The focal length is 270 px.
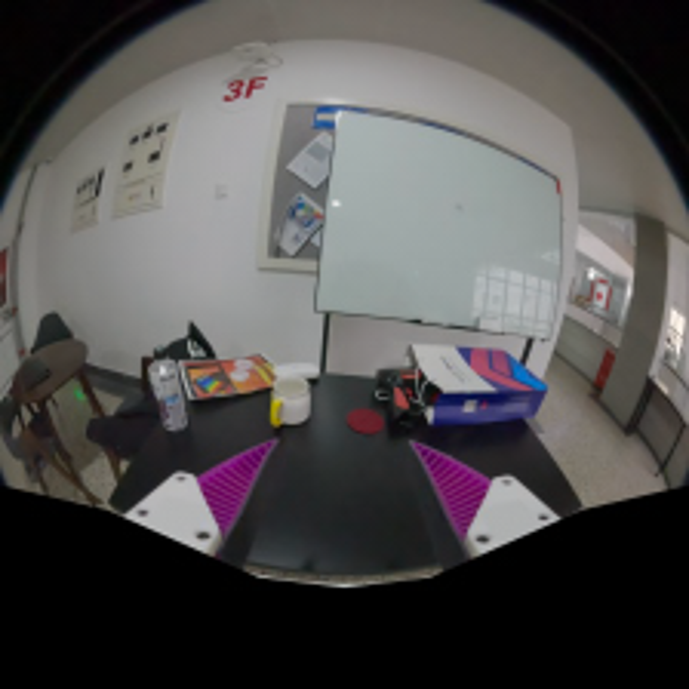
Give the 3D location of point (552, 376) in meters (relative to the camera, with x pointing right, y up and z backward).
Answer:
(2.971, -0.476, -2.974)

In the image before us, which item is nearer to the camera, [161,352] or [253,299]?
[161,352]

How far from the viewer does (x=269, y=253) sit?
53.52 inches

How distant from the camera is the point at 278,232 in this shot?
1.32 m

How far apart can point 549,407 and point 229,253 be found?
10.646 ft

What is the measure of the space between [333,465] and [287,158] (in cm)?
142.2

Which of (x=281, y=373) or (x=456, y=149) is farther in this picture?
(x=456, y=149)

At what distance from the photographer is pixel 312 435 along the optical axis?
0.56 metres

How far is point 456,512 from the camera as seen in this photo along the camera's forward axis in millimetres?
82

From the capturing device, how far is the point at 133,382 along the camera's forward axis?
1.64 m

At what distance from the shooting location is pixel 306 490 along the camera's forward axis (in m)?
0.42

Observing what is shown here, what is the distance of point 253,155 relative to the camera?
1.15 m

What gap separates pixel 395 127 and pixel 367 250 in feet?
1.92

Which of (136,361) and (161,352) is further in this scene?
(136,361)

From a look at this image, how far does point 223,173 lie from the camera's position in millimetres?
1180

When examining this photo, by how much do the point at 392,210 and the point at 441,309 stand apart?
17.36 inches

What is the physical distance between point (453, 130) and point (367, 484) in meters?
1.43

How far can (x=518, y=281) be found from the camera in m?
1.02

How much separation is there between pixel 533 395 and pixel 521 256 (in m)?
0.69

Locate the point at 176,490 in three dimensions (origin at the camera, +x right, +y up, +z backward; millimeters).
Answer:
(-68, -59, -79)

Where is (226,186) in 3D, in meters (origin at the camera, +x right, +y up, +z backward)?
(-0.668, 0.886, -1.212)

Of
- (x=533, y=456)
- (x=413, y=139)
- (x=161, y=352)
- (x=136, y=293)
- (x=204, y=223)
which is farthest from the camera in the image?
(x=136, y=293)

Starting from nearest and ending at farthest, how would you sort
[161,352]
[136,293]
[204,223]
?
1. [161,352]
2. [204,223]
3. [136,293]
